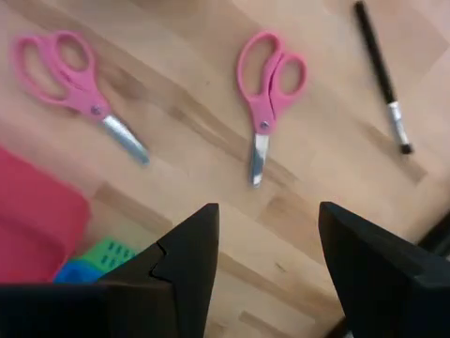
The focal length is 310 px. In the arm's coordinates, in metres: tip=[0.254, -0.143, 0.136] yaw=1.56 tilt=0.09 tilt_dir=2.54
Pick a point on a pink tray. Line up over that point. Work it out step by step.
Pink tray: pixel (4, 216)
Going straight down, the gripper lands at: (250, 137)
Error right in the picture ~ -0.210 m
Error up in the picture ~ -0.065 m
Picture right, in the arm's axes = (cos(yaw), sin(yaw)) = (cos(1.56), sin(1.56)) = (0.011, 1.000)
Picture up, in the arm's axes = (-sin(yaw), cos(yaw)) = (-1.000, 0.011)
Move = error right * picture right + error up * picture up = -0.210 * (0.011, 1.000) + (-0.065) * (-1.000, 0.011) = (0.063, -0.211) m
Goal = tip + move = (0.254, -0.143) + (0.063, -0.211) = (0.317, -0.354) m
Length of the move = sqrt(0.063**2 + (-0.211)**2) = 0.220 m
Lined up already (within 0.02 m)? 0.220 >= 0.02, so no
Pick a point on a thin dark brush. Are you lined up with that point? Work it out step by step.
Thin dark brush: pixel (381, 69)
Going straight down, the gripper lands at: (250, 137)
Error right in the picture ~ 0.105 m
Error up in the picture ~ 0.055 m
Picture right, in the arm's axes = (cos(yaw), sin(yaw)) = (cos(1.56), sin(1.56)) = (0.011, 1.000)
Picture up, in the arm's axes = (-sin(yaw), cos(yaw)) = (-1.000, 0.011)
Move = error right * picture right + error up * picture up = 0.105 * (0.011, 1.000) + 0.055 * (-1.000, 0.011) = (-0.054, 0.106) m
Goal = tip + move = (0.254, -0.143) + (-0.054, 0.106) = (0.200, -0.037) m
Length of the move = sqrt((-0.054)**2 + 0.106**2) = 0.119 m
Lined up (within 0.02 m)? 0.119 >= 0.02, so no
